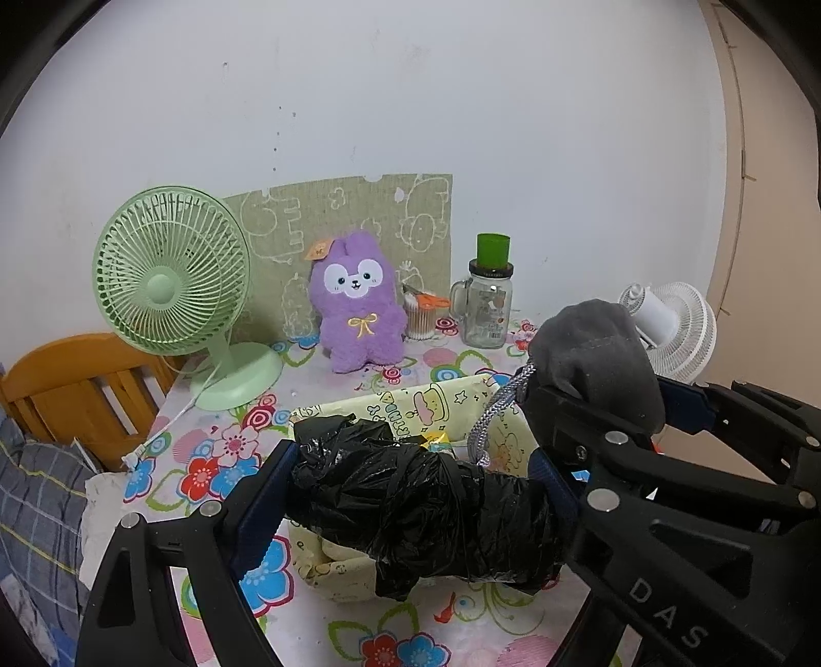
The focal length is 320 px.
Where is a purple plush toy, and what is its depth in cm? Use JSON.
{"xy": [352, 283], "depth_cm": 45.6}
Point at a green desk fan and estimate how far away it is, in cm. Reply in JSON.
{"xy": [172, 265], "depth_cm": 25.2}
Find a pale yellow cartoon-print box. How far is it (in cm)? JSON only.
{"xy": [343, 575], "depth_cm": 14.7}
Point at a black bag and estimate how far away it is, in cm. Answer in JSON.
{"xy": [426, 512], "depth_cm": 9.3}
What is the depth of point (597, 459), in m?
0.07
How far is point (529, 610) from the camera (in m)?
0.19
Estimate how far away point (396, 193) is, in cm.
48.6
